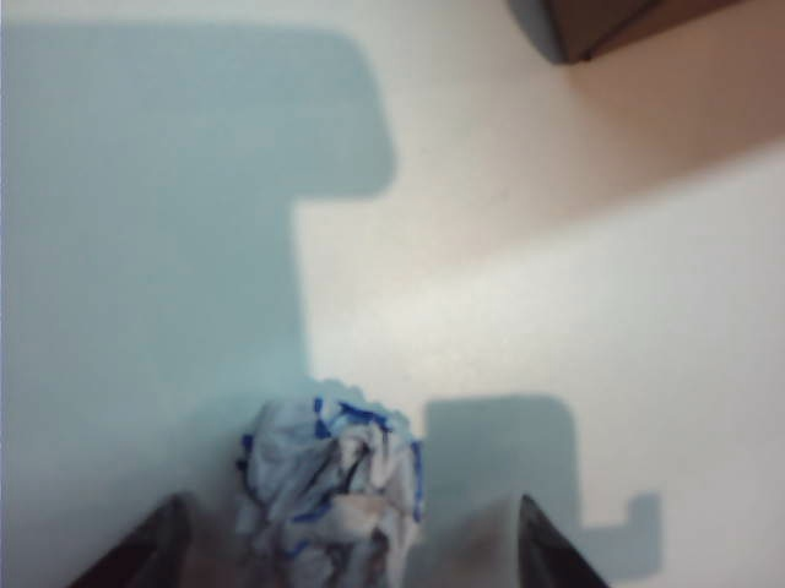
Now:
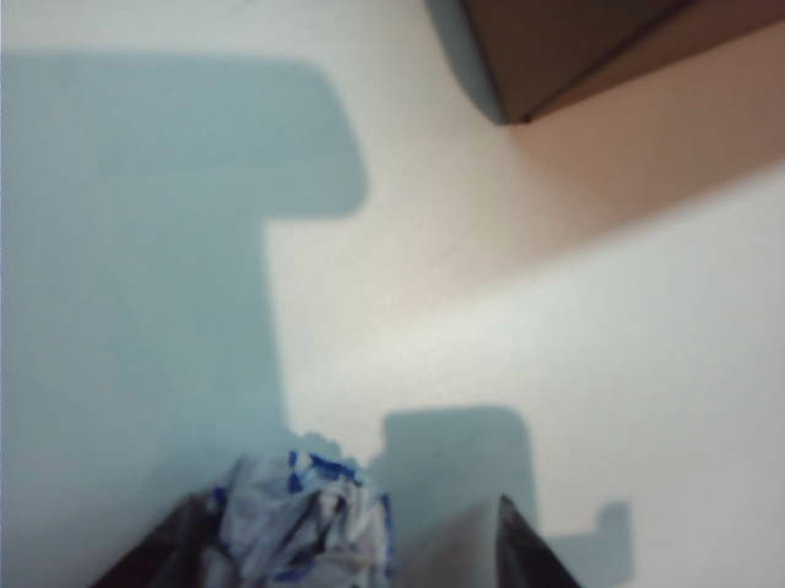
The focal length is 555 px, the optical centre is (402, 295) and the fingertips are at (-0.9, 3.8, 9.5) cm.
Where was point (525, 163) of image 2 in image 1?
[582, 106]
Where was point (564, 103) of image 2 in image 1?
[625, 41]
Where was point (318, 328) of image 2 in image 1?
[346, 287]
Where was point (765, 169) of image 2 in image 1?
out of view
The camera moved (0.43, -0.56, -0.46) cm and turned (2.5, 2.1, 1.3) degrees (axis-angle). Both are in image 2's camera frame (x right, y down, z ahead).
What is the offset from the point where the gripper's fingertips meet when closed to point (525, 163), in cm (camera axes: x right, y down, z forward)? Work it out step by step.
In image 1: (582, 106)
Lens distortion: small
Without the rotation = (582, 106) rotated by (-2.5, -2.1, -1.3) degrees = (554, 131)
Shift in y = 131 - 163 = -32 px
Pixels from centre = 131 - 295 = -164 px
Depth = (focal length * move down - pixels from centre * move ahead) / shift = (555 * (-0.56) - (-164) * (-0.46)) / (-32) = (-310.8 - 75.44) / (-32) = -386.24 / (-32) = 12.1 cm
Right of the camera = (x - centre x) * depth / focal length = (525 - 402) * 12.1 / 555 = 2.7 cm
Down from the camera = (y - centre y) * depth / focal length = (163 - 295) * 12.1 / 555 = -2.9 cm
Offset = (right, down, depth) - fingertips = (2.7, -2.9, 12.1) - (-0.9, 3.8, 9.5) = (3.6, -6.7, 2.6) cm
Is that point where the fingertips would close? no
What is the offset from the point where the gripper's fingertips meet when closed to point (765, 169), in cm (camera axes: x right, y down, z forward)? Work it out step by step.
In image 1: out of view, so can't triangulate
Depth: about 12.0 cm
Right of the camera = (x - centre x) * depth / focal length = (765 - 402) * 12.0 / 555 = 7.8 cm
Down from the camera = (y - centre y) * depth / focal length = (169 - 295) * 12.0 / 555 = -2.7 cm
Offset = (right, down, depth) - fingertips = (7.8, -2.7, 12.0) - (-0.9, 3.8, 9.5) = (8.7, -6.5, 2.5) cm
Is that point where the fingertips would close? no
